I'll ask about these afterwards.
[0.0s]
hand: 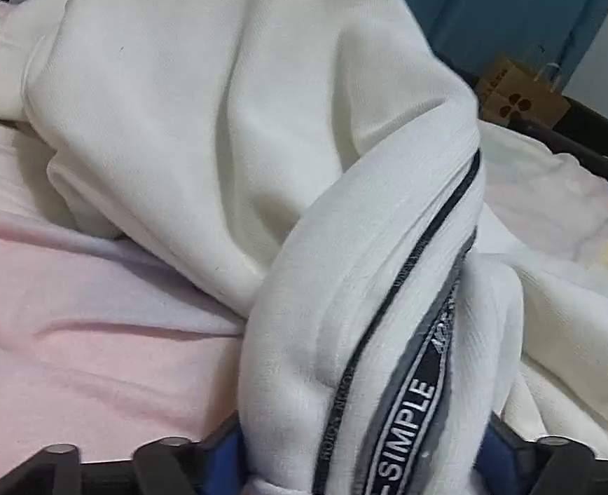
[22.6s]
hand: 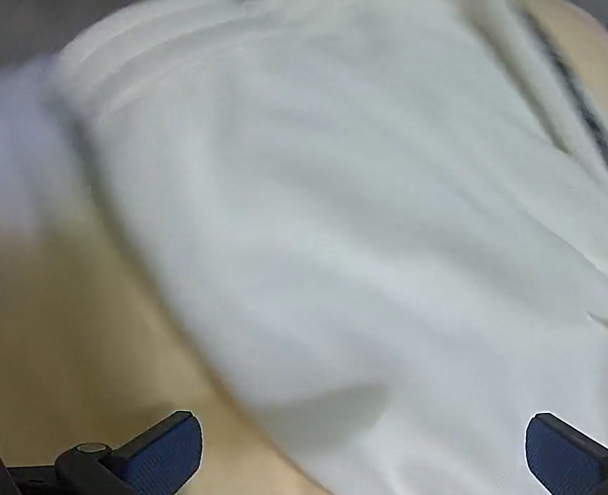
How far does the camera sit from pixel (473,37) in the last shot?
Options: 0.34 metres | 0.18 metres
0.34 metres

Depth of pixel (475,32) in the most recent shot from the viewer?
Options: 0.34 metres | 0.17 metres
0.34 metres

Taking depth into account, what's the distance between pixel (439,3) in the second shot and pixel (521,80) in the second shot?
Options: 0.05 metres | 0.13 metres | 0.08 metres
0.08 metres

